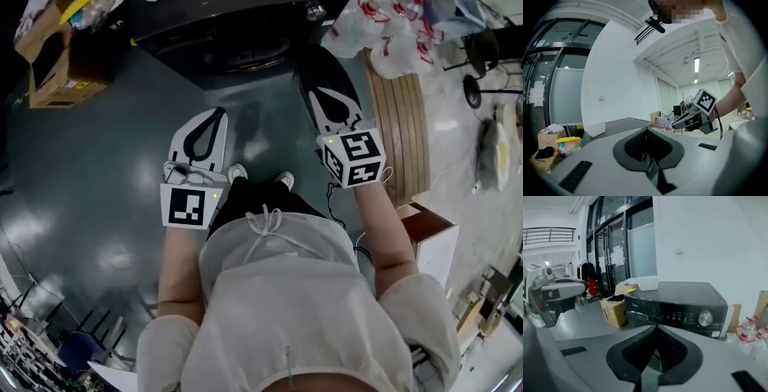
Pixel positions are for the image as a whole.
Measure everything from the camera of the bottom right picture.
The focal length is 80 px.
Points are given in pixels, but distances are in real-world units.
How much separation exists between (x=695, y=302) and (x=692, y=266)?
0.91m

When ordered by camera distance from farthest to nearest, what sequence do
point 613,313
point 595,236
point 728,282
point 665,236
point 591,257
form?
point 591,257 → point 595,236 → point 613,313 → point 665,236 → point 728,282

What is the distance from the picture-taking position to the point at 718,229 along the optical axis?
0.57 metres

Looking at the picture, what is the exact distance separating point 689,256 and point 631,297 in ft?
3.30

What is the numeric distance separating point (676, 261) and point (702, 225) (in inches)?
26.38

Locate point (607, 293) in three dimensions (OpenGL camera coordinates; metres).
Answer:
(-1.536, 0.013, -3.104)

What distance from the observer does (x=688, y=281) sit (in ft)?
3.53

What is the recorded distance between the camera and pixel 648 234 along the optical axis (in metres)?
1.50

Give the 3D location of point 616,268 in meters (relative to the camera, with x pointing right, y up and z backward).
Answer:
(-0.917, 0.788, -2.363)

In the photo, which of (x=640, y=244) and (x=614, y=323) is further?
(x=640, y=244)

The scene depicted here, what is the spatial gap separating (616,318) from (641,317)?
964 mm

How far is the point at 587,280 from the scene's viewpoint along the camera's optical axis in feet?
9.64

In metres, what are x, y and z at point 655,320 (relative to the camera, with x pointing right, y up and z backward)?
(0.049, -0.149, -0.424)

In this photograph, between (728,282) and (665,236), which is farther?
(665,236)

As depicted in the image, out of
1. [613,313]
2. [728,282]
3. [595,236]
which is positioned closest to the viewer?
[728,282]

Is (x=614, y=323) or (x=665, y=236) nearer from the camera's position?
(x=665, y=236)

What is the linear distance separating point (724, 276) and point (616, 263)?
8.511ft

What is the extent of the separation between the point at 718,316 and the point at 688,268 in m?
0.95

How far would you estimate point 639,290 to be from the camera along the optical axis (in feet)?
1.96

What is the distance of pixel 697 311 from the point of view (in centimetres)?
28.6

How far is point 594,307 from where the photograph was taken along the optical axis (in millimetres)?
2488

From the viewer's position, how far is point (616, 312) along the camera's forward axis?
127.8 centimetres

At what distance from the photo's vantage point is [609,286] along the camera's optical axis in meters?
2.85
